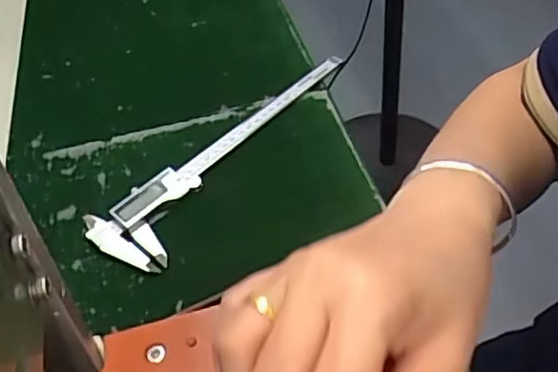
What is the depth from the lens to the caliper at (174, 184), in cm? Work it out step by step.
Edge pixels: (85, 231), (340, 65)
True size across the view ≈ 26.2 cm
Size in the image = √((340 - 85)² + (231 - 65)²) = 304 px
Focal length ≈ 630 px
Distance from the camera = focal length · true size / size in the image = 630 · 26.2 / 304 = 54.3 cm
